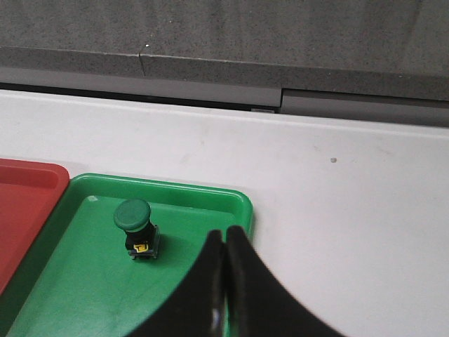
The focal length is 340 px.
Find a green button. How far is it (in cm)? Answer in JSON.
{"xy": [131, 215], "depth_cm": 35.9}
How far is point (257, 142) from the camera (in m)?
0.54
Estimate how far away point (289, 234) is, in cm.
42.7
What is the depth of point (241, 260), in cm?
8.9
